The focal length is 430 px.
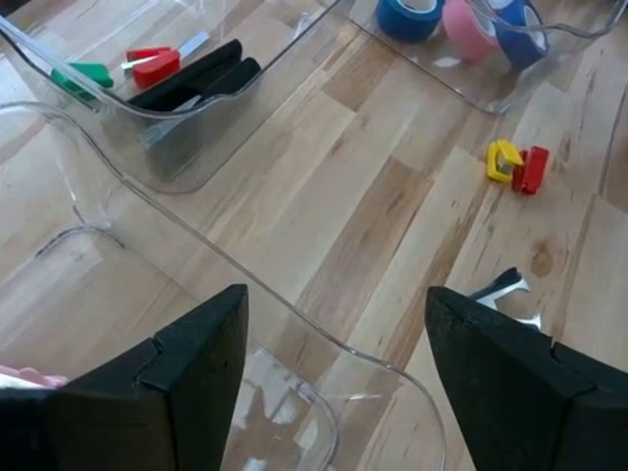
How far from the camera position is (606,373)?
6.5 centimetres

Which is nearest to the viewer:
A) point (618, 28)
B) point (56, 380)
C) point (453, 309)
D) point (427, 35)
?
point (453, 309)

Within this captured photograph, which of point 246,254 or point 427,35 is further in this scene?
point 427,35

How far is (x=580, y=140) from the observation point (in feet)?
1.410

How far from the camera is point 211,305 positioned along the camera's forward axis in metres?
0.090

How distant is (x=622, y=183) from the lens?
41.9 cm

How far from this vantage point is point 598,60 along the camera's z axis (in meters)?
0.489

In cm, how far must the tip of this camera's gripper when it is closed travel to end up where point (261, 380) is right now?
18.5

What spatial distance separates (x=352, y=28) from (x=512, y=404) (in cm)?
41.8

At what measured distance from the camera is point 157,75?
33.2 centimetres

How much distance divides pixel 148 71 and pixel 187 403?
0.323 metres

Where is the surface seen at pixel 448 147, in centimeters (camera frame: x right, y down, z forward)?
(12.1, -8.0, 38.7)

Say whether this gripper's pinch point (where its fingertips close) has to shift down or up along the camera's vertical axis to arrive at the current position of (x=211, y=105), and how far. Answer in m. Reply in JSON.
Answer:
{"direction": "up", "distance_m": 0.097}

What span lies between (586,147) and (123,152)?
42.9 cm

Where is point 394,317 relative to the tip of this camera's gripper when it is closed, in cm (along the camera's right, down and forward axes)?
(5.2, 4.0, 20.2)

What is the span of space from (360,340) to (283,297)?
0.062 meters

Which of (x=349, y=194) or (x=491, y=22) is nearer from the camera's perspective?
(x=349, y=194)

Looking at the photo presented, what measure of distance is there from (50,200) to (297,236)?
175 mm

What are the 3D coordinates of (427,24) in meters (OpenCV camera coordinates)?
(0.109, -0.204, 0.411)

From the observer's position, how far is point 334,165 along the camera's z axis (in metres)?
0.351

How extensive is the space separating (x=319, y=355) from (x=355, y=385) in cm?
3.1

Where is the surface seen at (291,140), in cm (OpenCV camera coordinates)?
(-1.9, -7.8, 35.2)

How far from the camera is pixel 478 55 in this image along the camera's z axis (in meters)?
0.416

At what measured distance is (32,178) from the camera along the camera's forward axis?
290mm

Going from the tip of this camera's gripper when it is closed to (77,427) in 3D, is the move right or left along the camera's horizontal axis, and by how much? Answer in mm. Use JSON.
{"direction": "left", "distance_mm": 28}

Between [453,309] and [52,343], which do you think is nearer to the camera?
[453,309]

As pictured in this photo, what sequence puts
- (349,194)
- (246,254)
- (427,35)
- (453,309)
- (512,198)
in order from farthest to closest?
(427,35) → (512,198) → (349,194) → (246,254) → (453,309)
